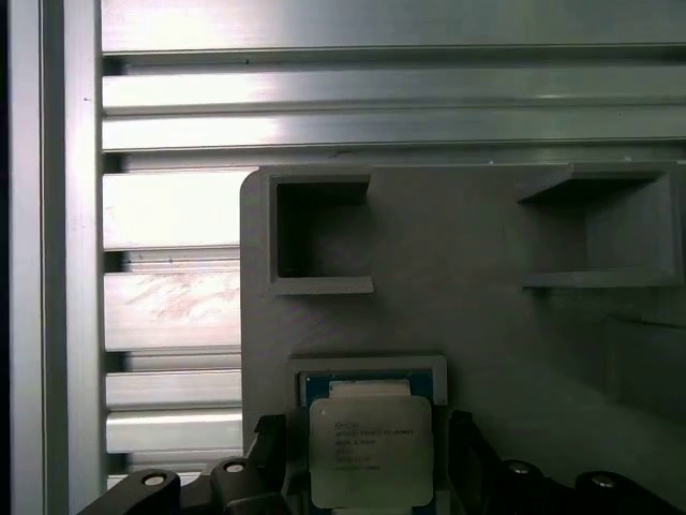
- the grey tray near <461, 291> depth from viewpoint: 6.5 inches
- the cpu near <370, 462> observed depth: 5.8 inches
- dist the cpu near <370, 462> to the grey tray near <461, 291>: 2.8 inches
- the surface at <577, 461> distance from viewpoint: 6.4 inches
- the surface at <418, 176> ↔ the surface at <646, 458> distance: 5.6 inches
- range the surface at <485, 155> to the surface at <310, 323>: 3.9 inches
- lens-to-surface at <613, 232> distance: 5.9 inches
- point-to-point distance the surface at <65, 249>–the surface at <613, 232>: 8.2 inches
